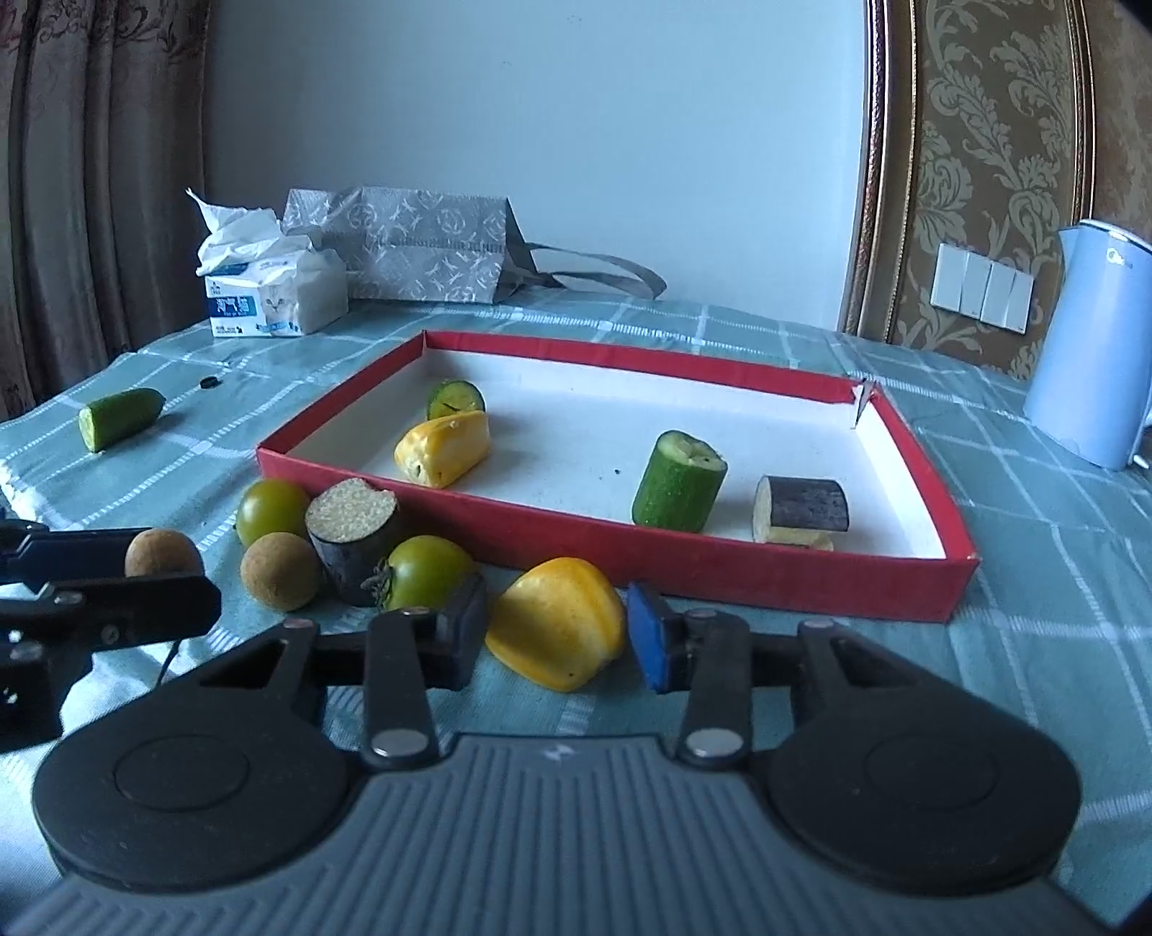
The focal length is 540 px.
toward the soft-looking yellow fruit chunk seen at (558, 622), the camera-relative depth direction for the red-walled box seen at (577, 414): closer
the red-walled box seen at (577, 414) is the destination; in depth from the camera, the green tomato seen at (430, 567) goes farther
